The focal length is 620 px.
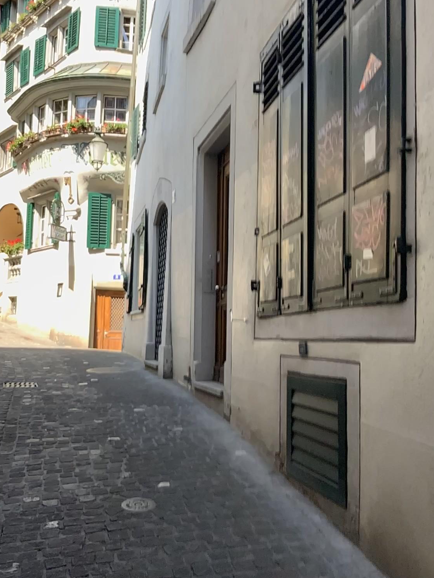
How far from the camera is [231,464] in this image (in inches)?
166

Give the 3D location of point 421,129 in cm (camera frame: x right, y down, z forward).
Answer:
(81, -63, 249)

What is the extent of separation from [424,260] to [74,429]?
341cm

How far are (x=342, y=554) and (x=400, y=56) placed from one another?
2248 mm

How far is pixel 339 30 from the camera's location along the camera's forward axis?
337 centimetres

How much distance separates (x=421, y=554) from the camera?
2434 mm

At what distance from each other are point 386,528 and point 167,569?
965 millimetres

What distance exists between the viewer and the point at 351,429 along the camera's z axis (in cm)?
310

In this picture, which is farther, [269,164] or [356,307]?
[269,164]

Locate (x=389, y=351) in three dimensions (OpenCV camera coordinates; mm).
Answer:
(757, 274, 2758)

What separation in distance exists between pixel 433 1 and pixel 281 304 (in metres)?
2.20

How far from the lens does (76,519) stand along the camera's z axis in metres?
3.26

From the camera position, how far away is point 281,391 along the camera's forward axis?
13.3ft

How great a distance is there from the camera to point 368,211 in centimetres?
299

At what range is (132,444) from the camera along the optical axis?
15.2ft

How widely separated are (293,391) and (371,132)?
5.58 feet

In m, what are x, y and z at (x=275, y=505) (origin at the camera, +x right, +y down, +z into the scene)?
(0.32, 1.21, 3.48)

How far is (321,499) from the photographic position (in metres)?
3.41

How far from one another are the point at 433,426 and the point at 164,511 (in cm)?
165
